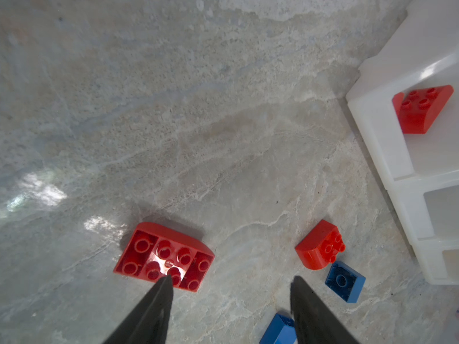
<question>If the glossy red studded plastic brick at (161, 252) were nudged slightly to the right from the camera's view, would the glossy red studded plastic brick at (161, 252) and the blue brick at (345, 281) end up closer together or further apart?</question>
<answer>Closer together.</answer>
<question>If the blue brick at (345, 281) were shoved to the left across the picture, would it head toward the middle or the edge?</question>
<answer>The middle.</answer>
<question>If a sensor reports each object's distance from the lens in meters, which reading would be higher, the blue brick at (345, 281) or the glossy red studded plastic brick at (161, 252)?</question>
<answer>The blue brick.</answer>
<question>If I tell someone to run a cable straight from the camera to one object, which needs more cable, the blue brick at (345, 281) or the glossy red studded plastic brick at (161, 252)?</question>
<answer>The blue brick.</answer>
